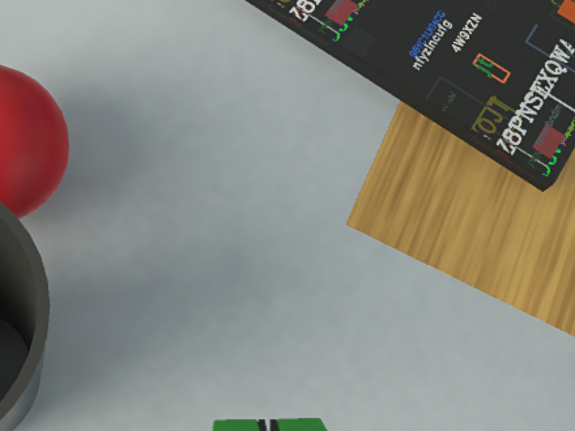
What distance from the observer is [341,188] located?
1.069ft

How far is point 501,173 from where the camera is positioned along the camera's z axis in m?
0.343

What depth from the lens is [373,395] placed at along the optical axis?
0.299 m

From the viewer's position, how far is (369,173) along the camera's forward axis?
0.330m

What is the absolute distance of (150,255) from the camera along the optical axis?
29.9 centimetres

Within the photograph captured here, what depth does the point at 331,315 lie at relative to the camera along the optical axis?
1.005 ft

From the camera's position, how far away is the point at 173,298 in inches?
11.63

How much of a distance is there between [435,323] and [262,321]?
2.70 inches

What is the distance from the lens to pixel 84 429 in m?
0.273

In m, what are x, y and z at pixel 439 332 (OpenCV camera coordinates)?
(0.059, 0.045, 0.313)

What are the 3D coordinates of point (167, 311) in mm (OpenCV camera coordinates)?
(-45, 36, 293)

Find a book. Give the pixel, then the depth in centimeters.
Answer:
(442, 1), 35.7 centimeters
